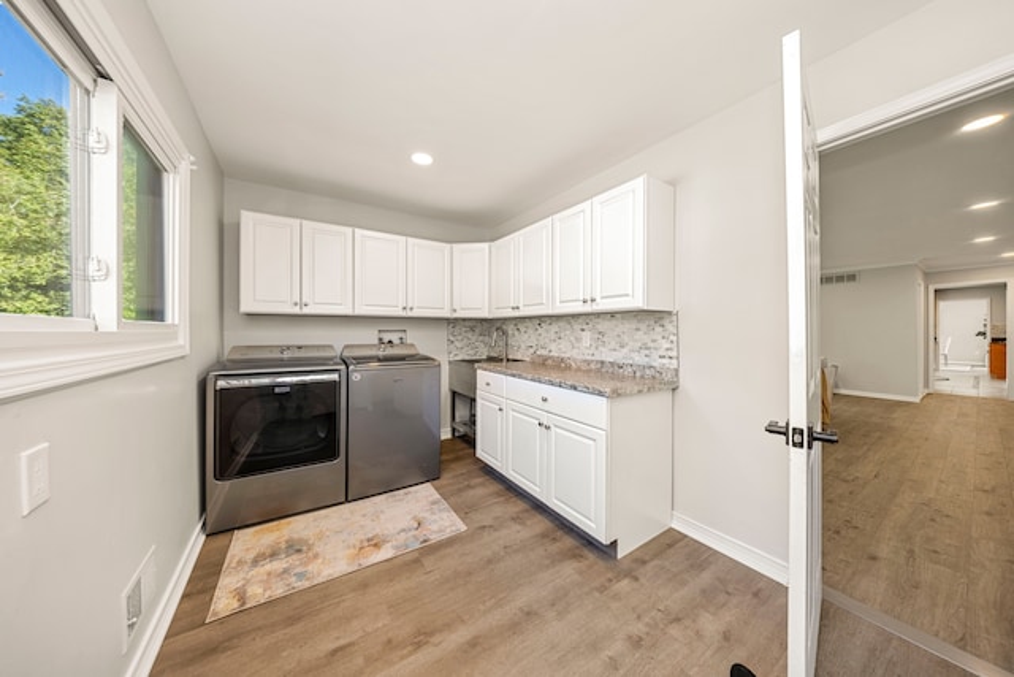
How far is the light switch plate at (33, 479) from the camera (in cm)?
71.4
